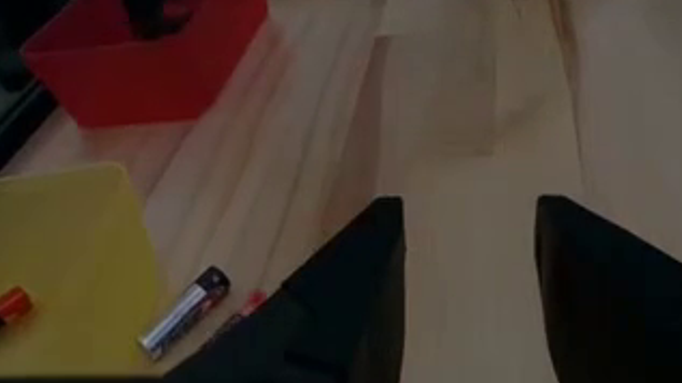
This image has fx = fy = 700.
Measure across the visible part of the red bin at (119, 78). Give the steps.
Real span: about 18.3 cm
Opposite edges: (51, 90), (265, 0)
Span in pixels = sqrt((265 - 51)^2 + (90 - 0)^2) = 232 px
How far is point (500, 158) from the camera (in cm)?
39.5
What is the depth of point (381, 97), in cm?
46.8
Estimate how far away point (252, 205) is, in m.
0.400
